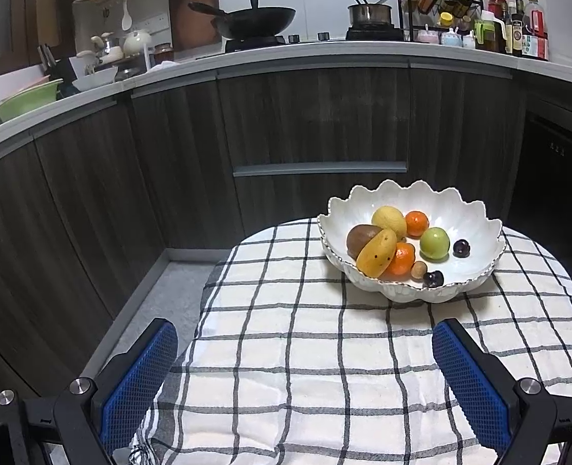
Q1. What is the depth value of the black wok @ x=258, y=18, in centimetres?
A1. 91.3 centimetres

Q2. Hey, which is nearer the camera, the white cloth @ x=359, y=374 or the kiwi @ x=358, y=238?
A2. the white cloth

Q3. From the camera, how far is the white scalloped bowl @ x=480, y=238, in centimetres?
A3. 42.3 centimetres

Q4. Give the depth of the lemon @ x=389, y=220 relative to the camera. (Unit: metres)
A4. 0.467 metres

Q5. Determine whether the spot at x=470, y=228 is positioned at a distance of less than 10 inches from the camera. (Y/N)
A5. N

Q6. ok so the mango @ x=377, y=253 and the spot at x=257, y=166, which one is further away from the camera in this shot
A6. the spot at x=257, y=166

